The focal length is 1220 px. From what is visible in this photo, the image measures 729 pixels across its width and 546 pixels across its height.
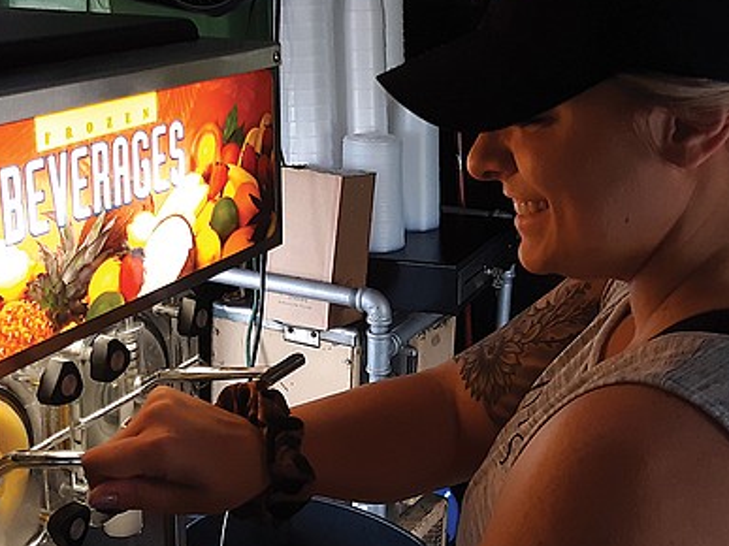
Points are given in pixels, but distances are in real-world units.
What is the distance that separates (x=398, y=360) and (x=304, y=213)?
39cm

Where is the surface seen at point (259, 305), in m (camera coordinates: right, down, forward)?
(-0.13, 0.04, 1.49)

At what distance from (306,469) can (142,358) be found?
0.70ft

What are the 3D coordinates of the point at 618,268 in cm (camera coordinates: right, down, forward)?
(21, 0, 103)

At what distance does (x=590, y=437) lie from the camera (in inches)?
34.8

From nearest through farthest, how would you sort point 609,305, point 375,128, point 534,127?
point 534,127 < point 609,305 < point 375,128

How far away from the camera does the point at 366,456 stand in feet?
4.50

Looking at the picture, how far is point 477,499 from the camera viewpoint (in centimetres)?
112

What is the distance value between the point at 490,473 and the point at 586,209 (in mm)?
283

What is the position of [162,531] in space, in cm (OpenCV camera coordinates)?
(-23, 30, 139)

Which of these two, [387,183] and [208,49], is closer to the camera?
[208,49]

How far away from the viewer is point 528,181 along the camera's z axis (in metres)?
0.99

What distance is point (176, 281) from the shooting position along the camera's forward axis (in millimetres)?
1119

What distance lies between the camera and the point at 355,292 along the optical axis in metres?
2.37

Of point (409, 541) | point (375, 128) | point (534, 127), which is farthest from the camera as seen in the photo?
point (375, 128)

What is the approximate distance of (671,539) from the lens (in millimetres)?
833

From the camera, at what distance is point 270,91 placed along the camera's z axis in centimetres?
118

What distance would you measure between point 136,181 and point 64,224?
0.09 meters

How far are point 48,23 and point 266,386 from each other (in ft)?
1.39

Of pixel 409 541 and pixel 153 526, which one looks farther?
pixel 409 541

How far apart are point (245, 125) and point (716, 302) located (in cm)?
46

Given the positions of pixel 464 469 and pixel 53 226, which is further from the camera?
pixel 464 469

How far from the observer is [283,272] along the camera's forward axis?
2.51 metres
